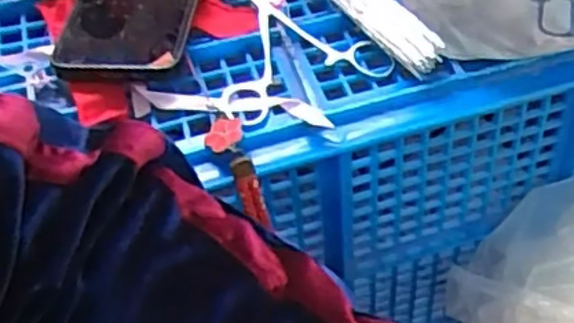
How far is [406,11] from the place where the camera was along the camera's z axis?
0.492 metres

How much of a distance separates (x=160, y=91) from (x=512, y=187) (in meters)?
0.263

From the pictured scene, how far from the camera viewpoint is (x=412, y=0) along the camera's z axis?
0.489 m

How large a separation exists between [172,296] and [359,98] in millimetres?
198

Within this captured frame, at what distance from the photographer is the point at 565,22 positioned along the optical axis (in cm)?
44.9

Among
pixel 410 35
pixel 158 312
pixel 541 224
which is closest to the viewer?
pixel 158 312

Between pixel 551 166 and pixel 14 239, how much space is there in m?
0.387

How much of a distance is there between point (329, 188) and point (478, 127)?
0.343ft

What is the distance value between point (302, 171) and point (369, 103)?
58 mm

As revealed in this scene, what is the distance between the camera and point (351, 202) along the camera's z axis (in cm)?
52.8

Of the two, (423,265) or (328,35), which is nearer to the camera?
(328,35)

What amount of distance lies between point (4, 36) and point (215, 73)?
14.9 centimetres

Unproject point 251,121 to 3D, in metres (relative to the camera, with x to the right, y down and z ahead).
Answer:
(-0.021, -0.024, 0.474)

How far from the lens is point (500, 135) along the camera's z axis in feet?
1.703

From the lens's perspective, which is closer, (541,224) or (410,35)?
(410,35)

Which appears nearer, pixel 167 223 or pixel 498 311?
pixel 167 223

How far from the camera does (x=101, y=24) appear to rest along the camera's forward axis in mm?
704

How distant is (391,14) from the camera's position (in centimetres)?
49.7

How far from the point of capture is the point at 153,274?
1.108ft

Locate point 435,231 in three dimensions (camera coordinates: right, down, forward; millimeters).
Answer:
(110, 51, 579)

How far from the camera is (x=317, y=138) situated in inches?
18.39

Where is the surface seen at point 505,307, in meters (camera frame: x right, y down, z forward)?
(0.144, 0.095, 0.517)

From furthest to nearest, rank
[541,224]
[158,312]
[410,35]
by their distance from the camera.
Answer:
[541,224], [410,35], [158,312]
